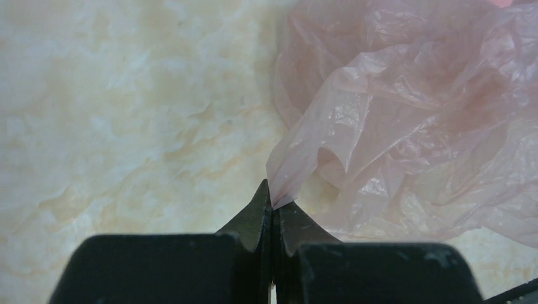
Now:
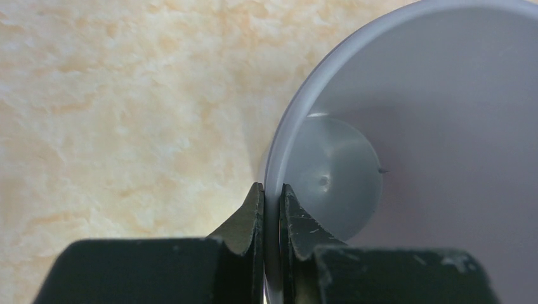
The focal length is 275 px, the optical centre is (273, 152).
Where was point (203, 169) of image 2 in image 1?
[57, 23]
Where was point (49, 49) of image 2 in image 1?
out of view
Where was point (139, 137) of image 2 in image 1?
out of view
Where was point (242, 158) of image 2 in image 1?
[122, 12]
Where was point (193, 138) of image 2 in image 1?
out of view
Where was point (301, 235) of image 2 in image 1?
on the gripper
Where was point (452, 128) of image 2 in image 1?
out of view
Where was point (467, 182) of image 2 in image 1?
out of view
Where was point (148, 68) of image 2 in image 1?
out of view
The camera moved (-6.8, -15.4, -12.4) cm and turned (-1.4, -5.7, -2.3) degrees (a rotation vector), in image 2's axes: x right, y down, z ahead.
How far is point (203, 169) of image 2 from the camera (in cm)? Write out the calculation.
Match in image 1: (57, 23)
Lens distortion: small
With the camera's turn undone = (57, 23) rotated by (1.4, 5.7, 2.3) degrees = (101, 16)
Parallax in y = 16 - 169 = -153 px
Pixels from centre = 16 - 152 = -136 px
Depth = (focal length * move down - pixels from centre * move ahead) / parallax = (275 * (-15.4) - (-136) * (-12.4)) / (-153) = (-4235 - 1686.4) / (-153) = -5921.4 / (-153) = 38.7 cm
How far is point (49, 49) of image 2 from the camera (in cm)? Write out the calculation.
Match in image 1: out of view, so can't triangulate
Estimated depth ≈ 35.1 cm
